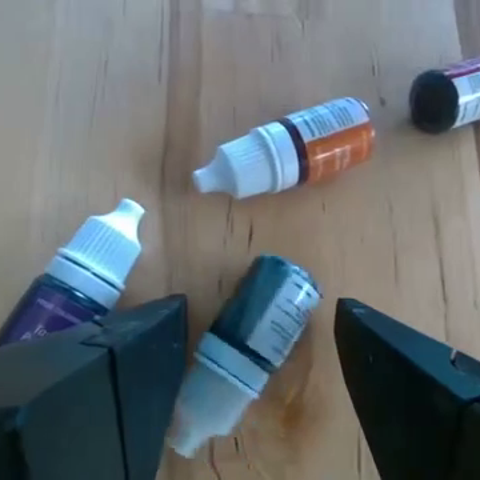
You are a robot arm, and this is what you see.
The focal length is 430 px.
Prompt: Checking: how far is the teal bottle at <256, 327> from my camera right now?
Response: roughly 9.3 cm

Prompt: The gripper must shift which way to line up with the purple bottle at <64, 288>, left or right?
Response: left

Prompt: In the tool frame, what's the up-or-down component of the offset to the purple bottle at <64, 288> from the tool axis?
Response: up by 1.6 cm

Prompt: Which side of the fingers is the teal bottle at <256, 327> on, and how far over?
Response: left by 0.4 cm

